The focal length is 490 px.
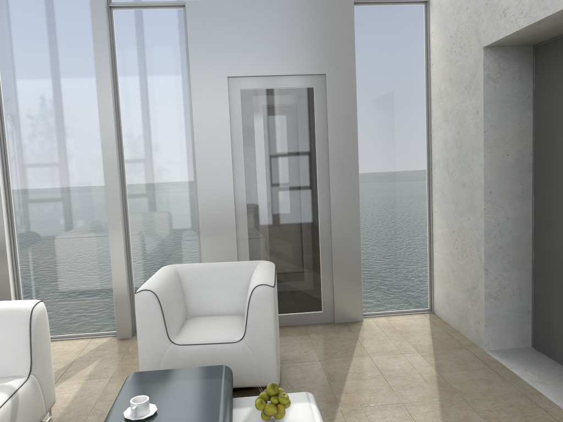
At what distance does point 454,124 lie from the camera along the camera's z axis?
3736 mm

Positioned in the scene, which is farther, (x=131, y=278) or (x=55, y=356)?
(x=131, y=278)

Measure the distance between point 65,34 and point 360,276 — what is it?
3116 mm

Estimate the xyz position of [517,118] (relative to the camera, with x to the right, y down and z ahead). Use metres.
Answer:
(1.61, -0.63, 3.32)

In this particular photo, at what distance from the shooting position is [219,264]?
11.2 feet

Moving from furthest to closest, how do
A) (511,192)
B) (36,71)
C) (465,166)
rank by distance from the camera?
(36,71), (465,166), (511,192)

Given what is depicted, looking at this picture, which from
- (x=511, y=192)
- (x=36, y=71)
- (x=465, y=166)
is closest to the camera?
(x=511, y=192)

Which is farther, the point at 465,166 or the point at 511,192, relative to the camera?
the point at 465,166

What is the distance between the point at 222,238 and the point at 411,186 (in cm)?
170

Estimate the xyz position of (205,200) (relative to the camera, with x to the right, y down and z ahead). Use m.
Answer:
(-0.62, -0.08, 3.99)

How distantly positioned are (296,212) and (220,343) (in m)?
1.54

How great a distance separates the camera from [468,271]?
11.9 ft

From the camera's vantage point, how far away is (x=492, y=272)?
3.41m

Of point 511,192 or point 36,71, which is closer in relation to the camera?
point 511,192

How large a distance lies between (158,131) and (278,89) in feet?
3.44

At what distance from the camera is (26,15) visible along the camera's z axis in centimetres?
385

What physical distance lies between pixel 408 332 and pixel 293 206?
4.53 feet

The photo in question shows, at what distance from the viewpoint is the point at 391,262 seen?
4306 millimetres

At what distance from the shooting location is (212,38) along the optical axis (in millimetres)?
3880

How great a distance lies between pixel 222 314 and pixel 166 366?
1.97 ft

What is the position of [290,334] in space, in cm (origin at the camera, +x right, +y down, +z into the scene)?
(7, 101, 396)

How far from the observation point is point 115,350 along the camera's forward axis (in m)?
3.78

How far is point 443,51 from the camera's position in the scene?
152 inches
